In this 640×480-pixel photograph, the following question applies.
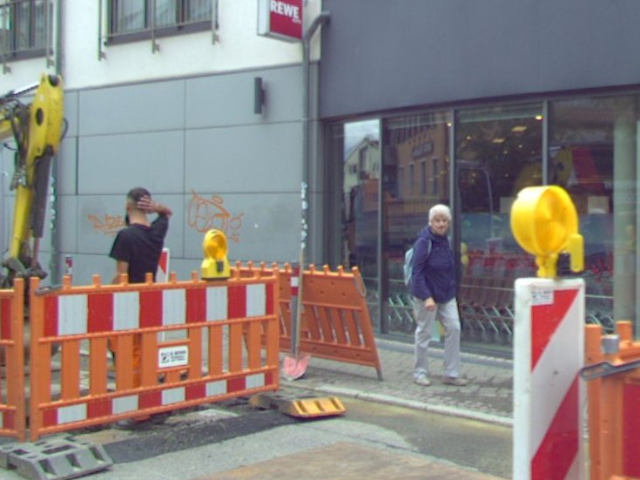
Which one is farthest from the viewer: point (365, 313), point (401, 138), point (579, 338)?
point (401, 138)

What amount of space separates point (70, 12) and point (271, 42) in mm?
4798

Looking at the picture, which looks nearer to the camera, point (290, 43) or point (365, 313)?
point (365, 313)

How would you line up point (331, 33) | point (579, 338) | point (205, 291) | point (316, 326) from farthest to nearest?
point (331, 33), point (579, 338), point (316, 326), point (205, 291)

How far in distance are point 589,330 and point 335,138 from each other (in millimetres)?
4352

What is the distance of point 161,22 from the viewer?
14408 mm

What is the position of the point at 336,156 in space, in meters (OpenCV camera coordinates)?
(0.25, -1.13, 12.16)

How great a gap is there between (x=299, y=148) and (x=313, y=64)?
1.13 metres

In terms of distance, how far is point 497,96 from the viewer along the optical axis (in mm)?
9293

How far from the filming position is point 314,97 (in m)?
11.9

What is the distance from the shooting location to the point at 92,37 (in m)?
15.1

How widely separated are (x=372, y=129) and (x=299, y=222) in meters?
1.81

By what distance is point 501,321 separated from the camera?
38.0 feet

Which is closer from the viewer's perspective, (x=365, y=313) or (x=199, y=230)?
(x=365, y=313)

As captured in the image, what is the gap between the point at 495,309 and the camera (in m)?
11.5

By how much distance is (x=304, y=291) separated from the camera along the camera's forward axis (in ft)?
28.4

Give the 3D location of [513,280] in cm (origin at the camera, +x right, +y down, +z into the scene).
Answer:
(264, 53, 1165)

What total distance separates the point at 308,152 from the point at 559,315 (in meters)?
3.97

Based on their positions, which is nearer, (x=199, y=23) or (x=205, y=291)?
(x=205, y=291)

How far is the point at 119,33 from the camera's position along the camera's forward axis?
48.1 feet

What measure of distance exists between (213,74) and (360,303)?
6186 mm

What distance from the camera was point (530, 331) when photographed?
36.9 feet

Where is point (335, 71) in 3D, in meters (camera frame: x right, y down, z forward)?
(0.22, -2.16, 11.47)
